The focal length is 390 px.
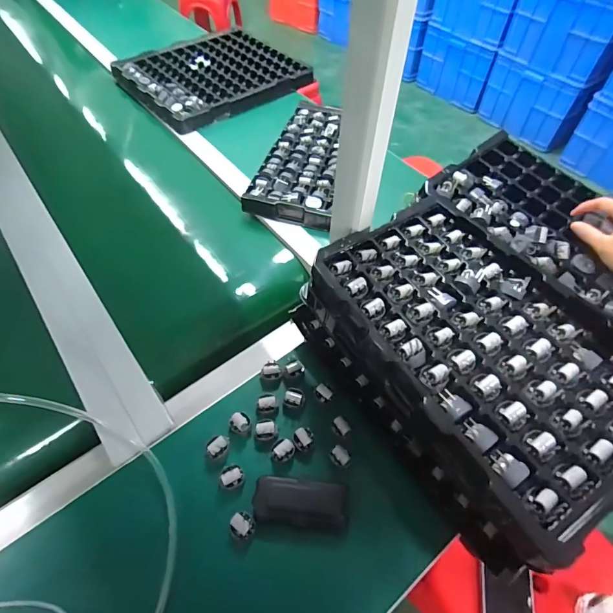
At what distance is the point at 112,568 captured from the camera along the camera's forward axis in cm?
41.3

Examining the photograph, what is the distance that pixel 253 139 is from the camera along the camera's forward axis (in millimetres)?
923

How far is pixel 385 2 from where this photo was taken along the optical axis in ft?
1.00

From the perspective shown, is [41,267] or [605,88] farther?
[605,88]

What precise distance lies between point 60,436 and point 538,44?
2.50m

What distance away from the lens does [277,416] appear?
497mm

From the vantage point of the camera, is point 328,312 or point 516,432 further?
point 328,312

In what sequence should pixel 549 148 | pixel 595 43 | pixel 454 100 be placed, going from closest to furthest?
pixel 595 43 → pixel 549 148 → pixel 454 100

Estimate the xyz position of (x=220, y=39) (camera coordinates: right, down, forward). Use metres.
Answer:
(-0.246, -0.766, 1.107)

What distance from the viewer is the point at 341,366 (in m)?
0.49

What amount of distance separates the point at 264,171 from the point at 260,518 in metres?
0.59

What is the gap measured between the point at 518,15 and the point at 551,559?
2.47 m

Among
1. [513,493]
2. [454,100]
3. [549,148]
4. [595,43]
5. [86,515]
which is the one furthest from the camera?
[454,100]

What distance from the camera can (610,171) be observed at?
6.194 ft

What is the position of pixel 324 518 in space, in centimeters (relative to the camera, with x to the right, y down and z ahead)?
(2.0, 23.5, 42.9)

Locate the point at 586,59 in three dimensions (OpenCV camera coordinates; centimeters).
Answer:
(130.8, -115.4, 180.4)

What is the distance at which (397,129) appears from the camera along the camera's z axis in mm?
2098

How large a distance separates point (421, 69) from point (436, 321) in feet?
8.54

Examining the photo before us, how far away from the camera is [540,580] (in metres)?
0.59

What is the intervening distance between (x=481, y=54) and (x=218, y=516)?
8.461 ft

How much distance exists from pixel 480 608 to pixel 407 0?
0.77 m

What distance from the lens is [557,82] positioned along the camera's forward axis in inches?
75.97

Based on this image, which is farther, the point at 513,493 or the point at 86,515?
the point at 86,515
